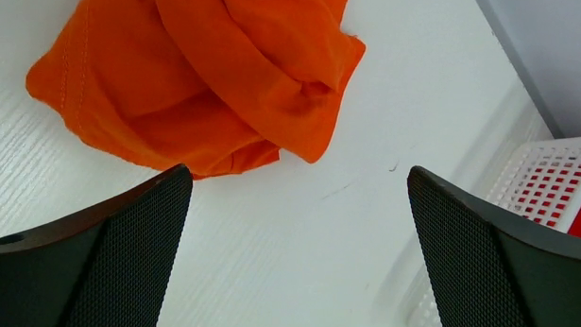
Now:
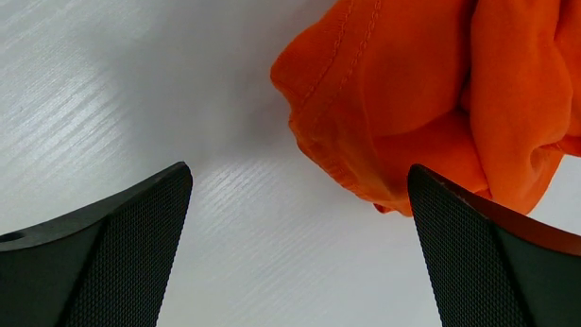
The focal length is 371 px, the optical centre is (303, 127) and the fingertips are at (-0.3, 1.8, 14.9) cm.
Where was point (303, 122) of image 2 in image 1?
[69, 120]
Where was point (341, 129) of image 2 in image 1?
[99, 118]
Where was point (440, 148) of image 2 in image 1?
[201, 116]
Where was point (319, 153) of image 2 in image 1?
[99, 142]
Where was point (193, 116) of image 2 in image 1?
out of view
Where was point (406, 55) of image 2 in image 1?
[125, 53]
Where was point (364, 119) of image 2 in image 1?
[109, 106]
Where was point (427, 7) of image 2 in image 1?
[126, 17]
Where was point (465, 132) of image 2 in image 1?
[215, 99]
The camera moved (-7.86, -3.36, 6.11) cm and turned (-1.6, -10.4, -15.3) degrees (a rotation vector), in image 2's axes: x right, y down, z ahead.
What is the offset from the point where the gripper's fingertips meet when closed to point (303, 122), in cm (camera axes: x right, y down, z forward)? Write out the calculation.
Match in image 1: (69, 120)
Lens distortion: small
Without the rotation = (69, 120) rotated by (1.6, 10.4, 15.3) degrees = (163, 63)
Disparity in x = 163 - 303 = -140 px
Pixels from centre = 163 - 303 = -140 px
Depth = (focal length × move right - pixels from centre × move ahead) / disparity = (371 × (-7.86) - (-140) × 6.11) / (-140) = (-2916.06 - (-855.4)) / (-140) = -2060.66 / (-140) = 14.7 cm
Right of the camera = (x - centre x) × depth / focal length = (303 - 303) × 14.7 / 371 = 0.0 cm
Down from the camera = (y - centre y) × depth / focal length = (122 - 127) × 14.7 / 371 = -0.2 cm
From the fingertips = (right, down, depth) - fingertips = (0.0, -0.2, 14.7) - (-0.3, 1.8, 14.9) = (0.3, -2.0, -0.2) cm
Between the fingers? maybe
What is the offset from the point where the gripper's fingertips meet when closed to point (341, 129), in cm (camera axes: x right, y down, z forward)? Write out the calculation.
Match in image 1: (99, 118)
Lens distortion: small
Without the rotation = (99, 118) rotated by (1.6, 10.4, 15.3) degrees = (188, 68)
Disparity in x = 188 - 341 = -153 px
Pixels from centre = 188 - 303 = -115 px
Depth = (focal length × move right - pixels from centre × move ahead) / disparity = (371 × (-7.86) - (-115) × 6.11) / (-153) = (-2916.06 - (-702.65)) / (-153) = -2213.41 / (-153) = 14.5 cm
Right of the camera = (x - centre x) × depth / focal length = (341 - 303) × 14.5 / 371 = 1.5 cm
Down from the camera = (y - centre y) × depth / focal length = (129 - 127) × 14.5 / 371 = 0.1 cm
From the fingertips = (right, down, depth) - fingertips = (1.5, 0.1, 14.5) - (-0.3, 1.8, 14.9) = (1.8, -1.7, -0.4) cm
Between the fingers? maybe
